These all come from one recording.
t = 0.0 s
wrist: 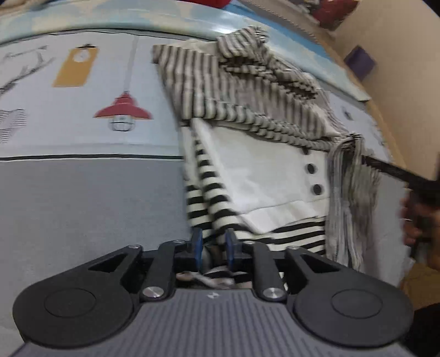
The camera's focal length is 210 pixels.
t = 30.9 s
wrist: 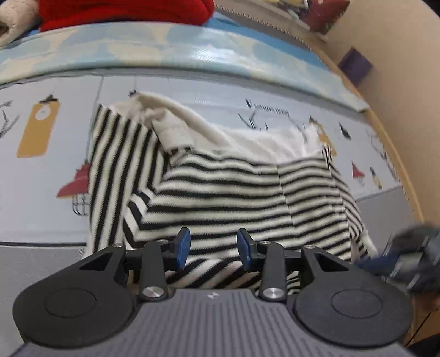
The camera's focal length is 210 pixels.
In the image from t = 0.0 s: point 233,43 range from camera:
0.317m
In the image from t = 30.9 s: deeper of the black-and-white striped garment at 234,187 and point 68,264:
the black-and-white striped garment at 234,187
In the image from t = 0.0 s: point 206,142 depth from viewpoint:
0.255m
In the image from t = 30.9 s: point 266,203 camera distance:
0.256m
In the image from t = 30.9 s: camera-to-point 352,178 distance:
0.421m
